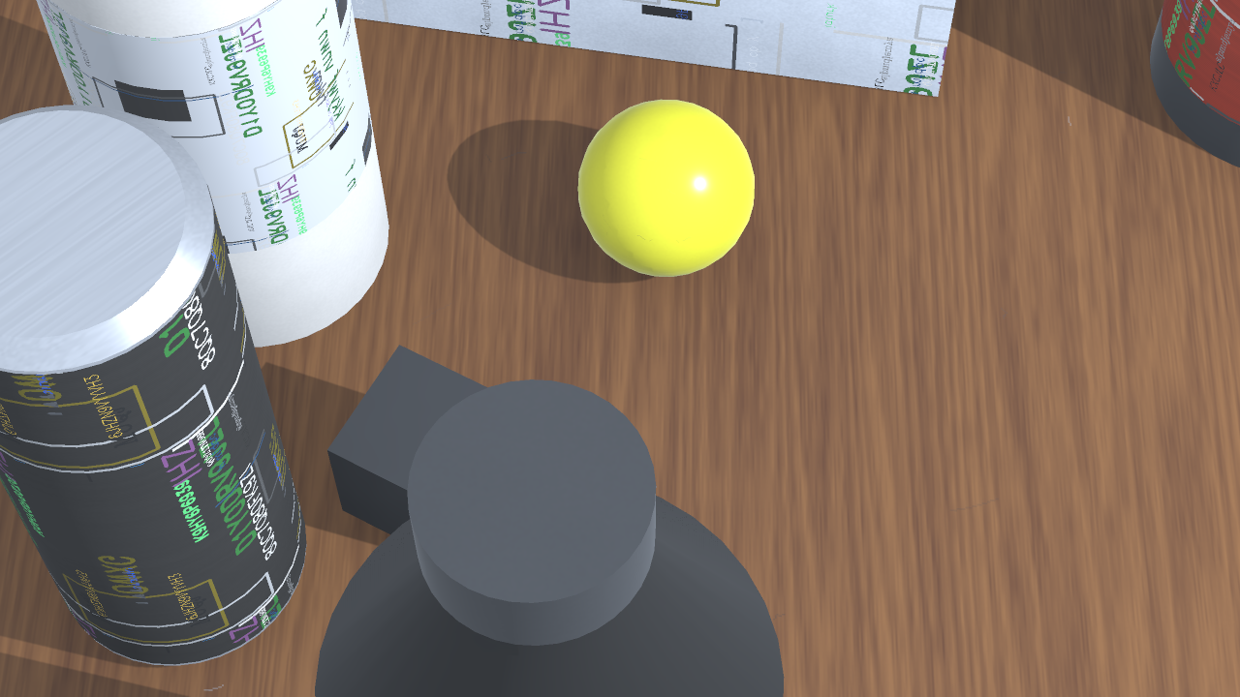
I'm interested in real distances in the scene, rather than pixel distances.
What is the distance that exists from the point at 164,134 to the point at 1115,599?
0.743 ft

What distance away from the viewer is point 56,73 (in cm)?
57.2

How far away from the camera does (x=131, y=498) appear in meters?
0.423

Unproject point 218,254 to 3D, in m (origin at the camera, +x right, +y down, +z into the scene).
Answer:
(-0.068, -0.016, 0.399)

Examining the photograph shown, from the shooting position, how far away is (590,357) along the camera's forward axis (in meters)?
0.531

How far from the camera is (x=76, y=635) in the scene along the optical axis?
0.499 m

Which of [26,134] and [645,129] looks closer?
[26,134]

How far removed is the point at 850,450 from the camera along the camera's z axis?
0.519 metres

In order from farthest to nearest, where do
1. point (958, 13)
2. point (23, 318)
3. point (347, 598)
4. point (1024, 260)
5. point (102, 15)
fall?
point (958, 13), point (1024, 260), point (102, 15), point (23, 318), point (347, 598)

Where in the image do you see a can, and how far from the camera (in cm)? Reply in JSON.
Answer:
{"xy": [136, 393], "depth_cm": 39.5}

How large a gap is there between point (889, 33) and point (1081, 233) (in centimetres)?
6.4

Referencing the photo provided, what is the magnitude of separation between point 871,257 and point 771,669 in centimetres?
22.2

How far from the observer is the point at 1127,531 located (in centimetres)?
50.9

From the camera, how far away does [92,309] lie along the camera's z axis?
15.05 inches

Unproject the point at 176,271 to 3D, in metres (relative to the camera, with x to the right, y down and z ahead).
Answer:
(-0.073, -0.013, 0.387)

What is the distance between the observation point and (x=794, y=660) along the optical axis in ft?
1.622

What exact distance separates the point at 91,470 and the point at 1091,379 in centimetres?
23.0

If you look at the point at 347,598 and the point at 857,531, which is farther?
the point at 857,531
